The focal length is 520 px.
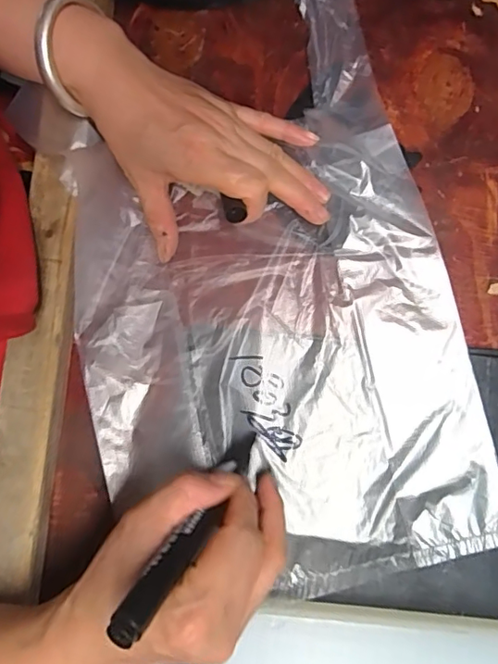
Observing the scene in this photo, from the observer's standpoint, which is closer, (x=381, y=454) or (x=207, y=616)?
(x=207, y=616)

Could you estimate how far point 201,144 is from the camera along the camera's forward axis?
304 mm

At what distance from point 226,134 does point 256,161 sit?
0.081 feet

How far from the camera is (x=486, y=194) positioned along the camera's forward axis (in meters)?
0.34

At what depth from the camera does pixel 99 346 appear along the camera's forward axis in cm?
33.7

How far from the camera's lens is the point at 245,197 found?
0.31 m

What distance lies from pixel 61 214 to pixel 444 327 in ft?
0.84

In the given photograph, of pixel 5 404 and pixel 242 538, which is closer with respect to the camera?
pixel 242 538

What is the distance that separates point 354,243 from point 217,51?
17.0 cm

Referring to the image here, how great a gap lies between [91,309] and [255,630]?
0.698 ft

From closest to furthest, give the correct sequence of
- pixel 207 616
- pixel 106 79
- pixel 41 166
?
pixel 207 616, pixel 106 79, pixel 41 166

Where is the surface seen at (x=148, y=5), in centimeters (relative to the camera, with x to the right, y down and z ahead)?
(-7.2, -23.7, 35.9)

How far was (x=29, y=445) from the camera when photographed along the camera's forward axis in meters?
0.32

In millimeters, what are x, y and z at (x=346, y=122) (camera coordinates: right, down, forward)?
(63, -137, 321)

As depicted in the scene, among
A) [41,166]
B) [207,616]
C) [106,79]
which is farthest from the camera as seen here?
[41,166]

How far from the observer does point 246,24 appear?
1.159 feet

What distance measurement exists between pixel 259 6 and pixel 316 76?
6.8 centimetres

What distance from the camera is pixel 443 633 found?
0.31 metres

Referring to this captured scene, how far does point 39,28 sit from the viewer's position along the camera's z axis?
28.8 cm

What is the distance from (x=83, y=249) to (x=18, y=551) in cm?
18.1

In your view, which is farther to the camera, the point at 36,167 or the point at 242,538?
the point at 36,167

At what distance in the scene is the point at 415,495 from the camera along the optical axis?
12.67 inches

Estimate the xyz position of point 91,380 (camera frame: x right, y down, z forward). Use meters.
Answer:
(-0.098, 0.028, 0.333)
